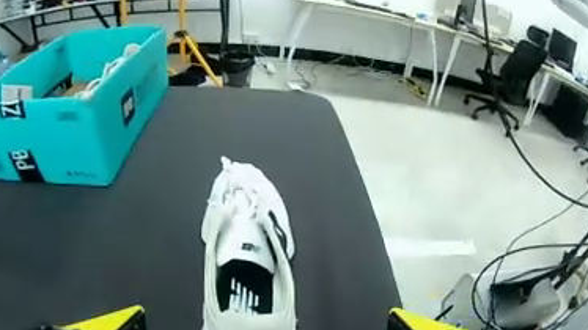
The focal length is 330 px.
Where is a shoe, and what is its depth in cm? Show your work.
Position in the image: (266, 249)
Endpoints: (205, 261), (290, 264)
Size in pixels = sqrt((290 - 205)**2 + (264 - 261)**2) = 85 px
Actual size ~ 7.9 cm
Distance = focal length * actual size / size in pixels = 330 * 7.9 / 85 = 30.7 cm
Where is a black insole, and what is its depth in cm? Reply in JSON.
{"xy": [239, 275], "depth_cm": 31.8}
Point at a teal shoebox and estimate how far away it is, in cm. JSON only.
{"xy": [68, 139], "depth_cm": 41.7}
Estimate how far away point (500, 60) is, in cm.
268.5
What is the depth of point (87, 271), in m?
0.36
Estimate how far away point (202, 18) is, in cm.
287.8
